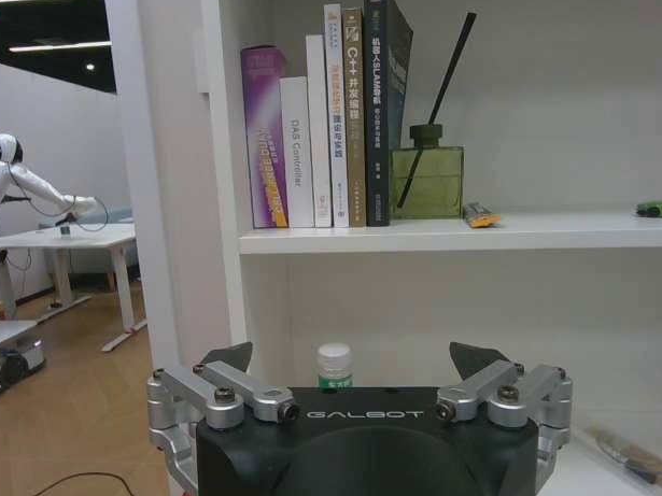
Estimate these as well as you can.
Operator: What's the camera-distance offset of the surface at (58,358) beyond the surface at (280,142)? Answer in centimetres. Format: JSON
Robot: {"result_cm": 219.5}
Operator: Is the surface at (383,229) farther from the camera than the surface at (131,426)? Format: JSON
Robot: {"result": false}
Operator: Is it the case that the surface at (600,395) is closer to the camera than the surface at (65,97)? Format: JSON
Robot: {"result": true}
